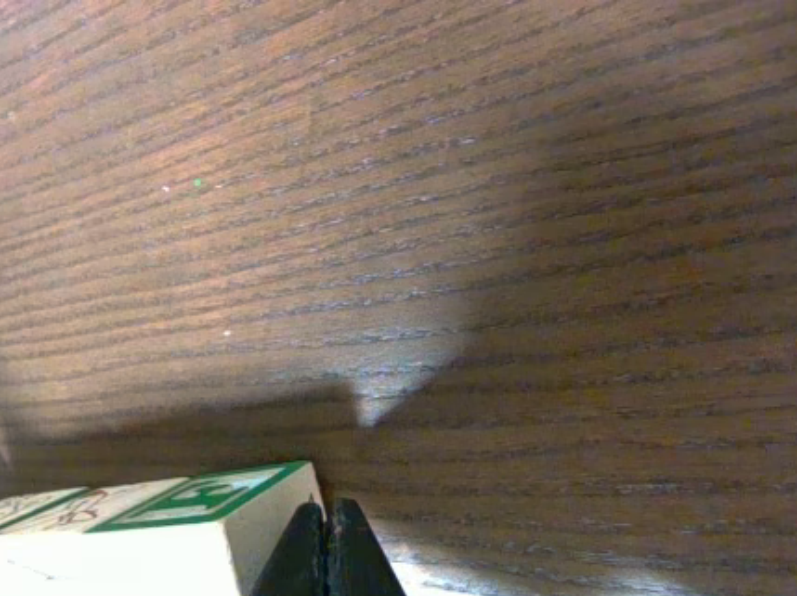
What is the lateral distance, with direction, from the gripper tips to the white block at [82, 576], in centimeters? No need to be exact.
Close to 4 cm left.
